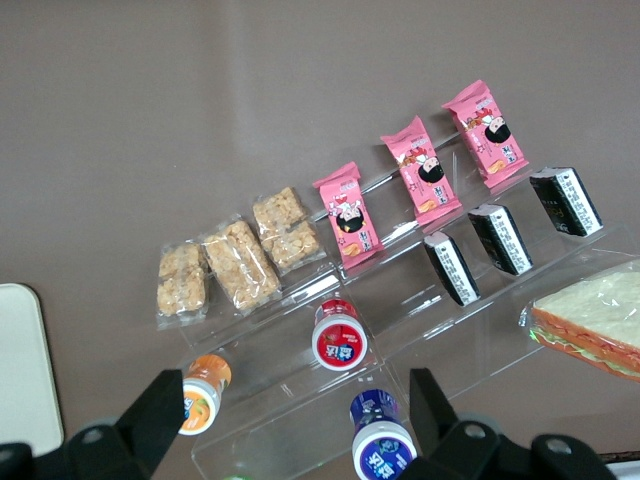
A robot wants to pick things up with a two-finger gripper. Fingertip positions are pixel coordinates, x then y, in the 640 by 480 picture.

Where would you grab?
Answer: [[564, 162], [574, 239]]

